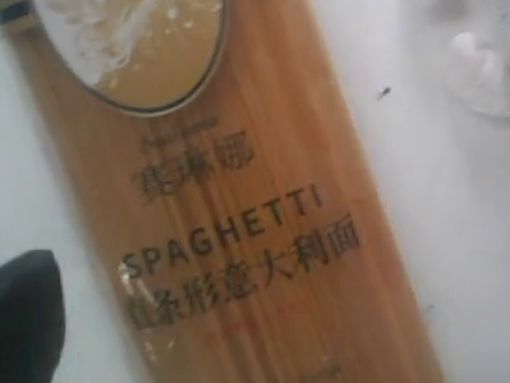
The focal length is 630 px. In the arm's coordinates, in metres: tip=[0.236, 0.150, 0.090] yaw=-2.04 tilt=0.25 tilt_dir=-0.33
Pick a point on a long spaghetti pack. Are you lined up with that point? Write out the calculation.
Long spaghetti pack: pixel (247, 244)
Spot straight below the gripper: (324, 230)
Offset right in the picture: about -0.022 m
Offset up in the picture: about -0.003 m
Picture right, in the arm's axes = (cos(yaw), sin(yaw)) = (cos(-2.04), sin(-2.04)) = (-0.452, -0.892)
Picture up, in the arm's axes = (-sin(yaw), cos(yaw)) = (0.892, -0.452)
Move = offset right * picture right + offset up * picture up = -0.022 * (-0.452, -0.892) + (-0.003) * (0.892, -0.452) = (0.007, 0.021) m
Goal = tip + move = (0.236, 0.150) + (0.007, 0.021) = (0.243, 0.171) m
Length of the move = sqrt(0.007^2 + 0.021^2) = 0.022 m
Lined up (within 0.02 m)? 0.022 >= 0.02, so no
